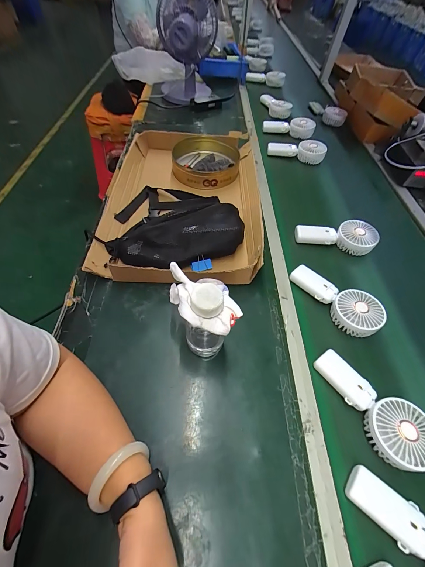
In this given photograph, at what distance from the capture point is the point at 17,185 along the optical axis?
1.536m

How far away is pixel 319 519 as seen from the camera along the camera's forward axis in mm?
314

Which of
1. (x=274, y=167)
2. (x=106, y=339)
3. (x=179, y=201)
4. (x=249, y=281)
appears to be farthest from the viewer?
(x=274, y=167)

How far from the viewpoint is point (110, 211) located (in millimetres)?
579

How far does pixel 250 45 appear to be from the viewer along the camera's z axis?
135.6cm

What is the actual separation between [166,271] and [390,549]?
481 mm

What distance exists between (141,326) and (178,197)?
1.148 ft

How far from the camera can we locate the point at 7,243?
1.367 metres

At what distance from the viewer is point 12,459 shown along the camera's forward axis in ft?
0.720

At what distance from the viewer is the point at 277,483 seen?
329 mm

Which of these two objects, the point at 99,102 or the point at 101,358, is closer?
the point at 101,358

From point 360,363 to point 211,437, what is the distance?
32.1cm

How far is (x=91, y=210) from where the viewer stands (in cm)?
156.7

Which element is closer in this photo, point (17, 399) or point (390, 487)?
point (17, 399)

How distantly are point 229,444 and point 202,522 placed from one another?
0.088 meters

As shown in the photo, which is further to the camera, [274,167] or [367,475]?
[274,167]

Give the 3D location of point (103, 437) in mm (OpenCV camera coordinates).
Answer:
(-130, 184, 298)

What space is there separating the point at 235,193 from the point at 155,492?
2.106ft

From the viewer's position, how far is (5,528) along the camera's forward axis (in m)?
0.203

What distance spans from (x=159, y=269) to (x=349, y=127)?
1012 millimetres

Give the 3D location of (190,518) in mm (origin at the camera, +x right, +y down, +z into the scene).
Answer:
(-27, 289, 307)

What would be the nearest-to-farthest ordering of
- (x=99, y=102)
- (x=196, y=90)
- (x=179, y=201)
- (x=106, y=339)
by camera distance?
(x=106, y=339), (x=179, y=201), (x=196, y=90), (x=99, y=102)

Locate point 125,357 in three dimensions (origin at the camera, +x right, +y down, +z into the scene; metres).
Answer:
(-0.147, 0.124, 0.421)
